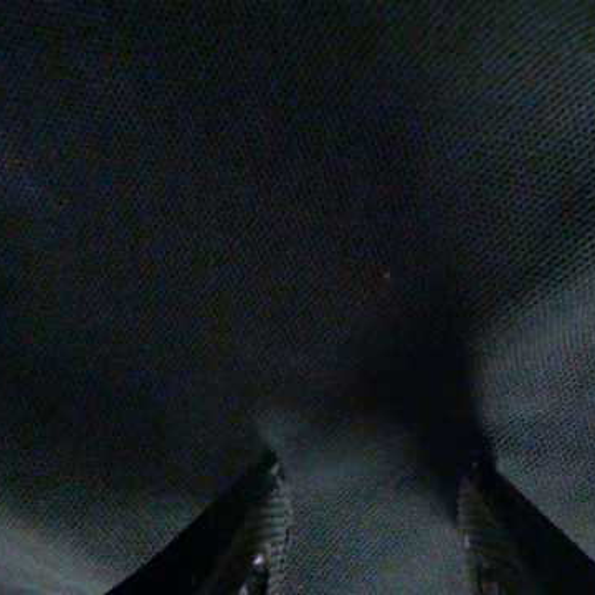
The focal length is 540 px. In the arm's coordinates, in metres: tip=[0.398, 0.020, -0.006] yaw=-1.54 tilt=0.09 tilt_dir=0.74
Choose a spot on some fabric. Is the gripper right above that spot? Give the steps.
Fabric: pixel (382, 240)
Where the gripper would land: (371, 483)
Error right in the picture ≈ 0.001 m
Error up in the picture ≈ 0.045 m
Picture right, in the arm's axes = (cos(yaw), sin(yaw)) = (cos(-1.54), sin(-1.54)) = (0.031, -1.000)
Picture up, in the arm's axes = (-sin(yaw), cos(yaw)) = (1.000, 0.031)
Move = error right × picture right + error up × picture up = 0.001 × (0.031, -1.000) + 0.045 × (1.000, 0.031) = (0.045, 0.000) m
Target = tip + move = (0.398, 0.020) + (0.045, 0.000) = (0.443, 0.020) m
Length of the move = √(0.045² + 0.000²) = 0.045 m
Lined up (within 0.02 m)? 0.045 ≥ 0.02, so no
